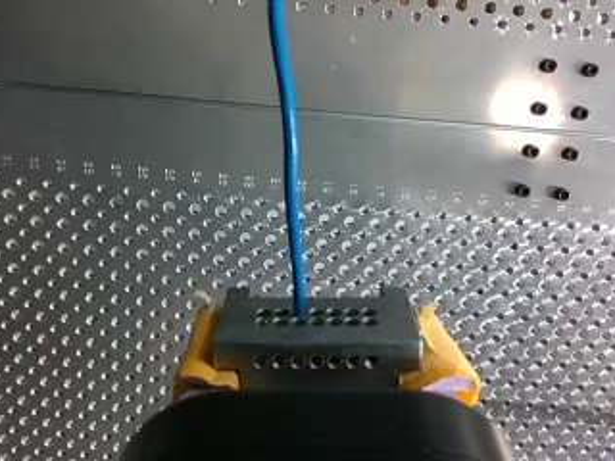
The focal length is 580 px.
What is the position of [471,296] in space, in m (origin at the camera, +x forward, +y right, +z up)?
(0.467, 0.133, -0.054)

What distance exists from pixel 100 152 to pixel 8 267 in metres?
0.123

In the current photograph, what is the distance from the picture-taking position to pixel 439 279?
464mm

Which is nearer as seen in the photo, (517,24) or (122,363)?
(517,24)

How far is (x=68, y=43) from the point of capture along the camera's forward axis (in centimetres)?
41.2

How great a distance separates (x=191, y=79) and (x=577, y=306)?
350 millimetres

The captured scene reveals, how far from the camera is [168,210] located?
1.464 feet

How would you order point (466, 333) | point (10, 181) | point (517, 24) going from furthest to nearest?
1. point (466, 333)
2. point (10, 181)
3. point (517, 24)

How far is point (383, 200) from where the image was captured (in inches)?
17.50

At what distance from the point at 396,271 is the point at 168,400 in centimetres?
22.4

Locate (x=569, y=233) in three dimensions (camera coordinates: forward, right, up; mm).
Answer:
(452, 204, -2)

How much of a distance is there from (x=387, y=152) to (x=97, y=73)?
0.217m

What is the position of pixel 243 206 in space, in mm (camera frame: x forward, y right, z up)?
(445, -50, 18)

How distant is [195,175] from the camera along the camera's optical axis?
439 mm

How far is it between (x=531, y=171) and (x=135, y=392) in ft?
1.204

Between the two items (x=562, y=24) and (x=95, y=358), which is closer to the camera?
(x=562, y=24)

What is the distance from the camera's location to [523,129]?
431mm

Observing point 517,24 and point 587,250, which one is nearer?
point 517,24

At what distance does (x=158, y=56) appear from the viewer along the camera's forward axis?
1.360 ft

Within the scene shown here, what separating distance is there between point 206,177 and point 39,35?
150 mm

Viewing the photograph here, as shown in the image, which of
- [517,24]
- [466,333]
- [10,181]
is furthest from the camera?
[466,333]

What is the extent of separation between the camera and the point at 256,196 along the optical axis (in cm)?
44.3

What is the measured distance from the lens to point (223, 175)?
0.439 meters
